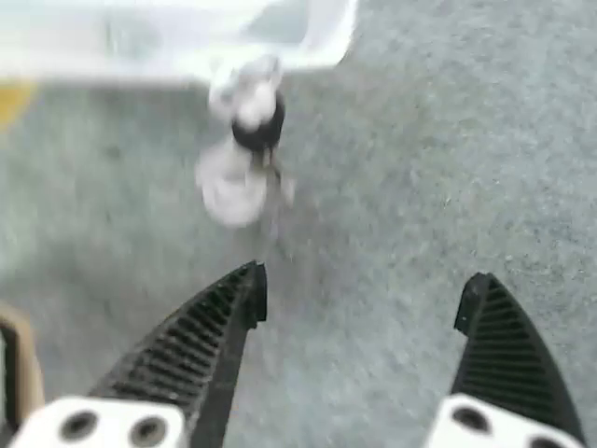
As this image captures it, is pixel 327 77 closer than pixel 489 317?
No

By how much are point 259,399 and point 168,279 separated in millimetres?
91

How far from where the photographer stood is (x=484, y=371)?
8.5 cm

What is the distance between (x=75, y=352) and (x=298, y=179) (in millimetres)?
170

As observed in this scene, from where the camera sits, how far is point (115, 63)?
0.110 m

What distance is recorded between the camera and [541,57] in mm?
267

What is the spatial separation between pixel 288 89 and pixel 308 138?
33mm

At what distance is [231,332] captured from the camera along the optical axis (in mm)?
102

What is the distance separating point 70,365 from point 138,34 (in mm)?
221

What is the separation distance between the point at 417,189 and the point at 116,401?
221 millimetres

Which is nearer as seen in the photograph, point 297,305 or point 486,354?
point 486,354

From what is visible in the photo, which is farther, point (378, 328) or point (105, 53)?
point (378, 328)

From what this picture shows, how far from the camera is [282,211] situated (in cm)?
26.0

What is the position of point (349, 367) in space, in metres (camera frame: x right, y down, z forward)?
(0.034, 0.090, 0.257)

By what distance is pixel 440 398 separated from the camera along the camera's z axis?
0.842 ft

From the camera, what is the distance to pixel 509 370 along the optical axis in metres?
0.085

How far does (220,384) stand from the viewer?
92 mm

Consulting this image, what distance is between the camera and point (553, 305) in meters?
0.260

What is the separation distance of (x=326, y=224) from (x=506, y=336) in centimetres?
16.9

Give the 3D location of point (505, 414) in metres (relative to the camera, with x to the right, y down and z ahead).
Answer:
(0.035, 0.033, 0.071)

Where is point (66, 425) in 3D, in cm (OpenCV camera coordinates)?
(-3.8, 3.5, 7.2)
